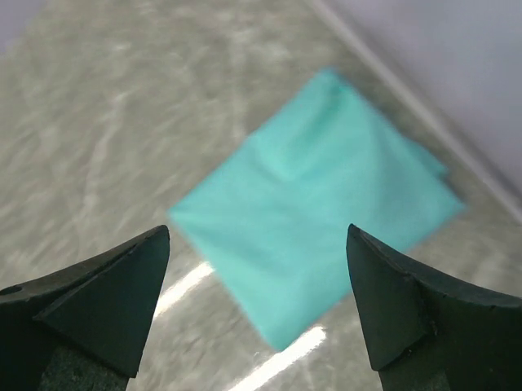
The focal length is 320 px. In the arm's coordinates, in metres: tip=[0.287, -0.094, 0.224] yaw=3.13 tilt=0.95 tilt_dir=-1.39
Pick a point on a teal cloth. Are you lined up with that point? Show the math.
Teal cloth: pixel (327, 166)
Where the gripper would land if it went straight down: (309, 220)
Error right in the picture: about 0.017 m
Error up in the picture: about 0.054 m
Picture right, in the arm's axes = (cos(yaw), sin(yaw)) = (cos(3.13), sin(3.13)) = (-1.000, 0.012)
Picture up, in the arm's axes = (-sin(yaw), cos(yaw)) = (-0.012, -1.000)
Move = error right * picture right + error up * picture up = 0.017 * (-1.000, 0.012) + 0.054 * (-0.012, -1.000) = (-0.018, -0.054) m
Goal = tip + move = (0.287, -0.094) + (-0.018, -0.054) = (0.269, -0.148) m
Distance to move = sqrt((-0.018)^2 + (-0.054)^2) = 0.057 m
Lined up (within 0.02 m)? 0.057 >= 0.02, so no
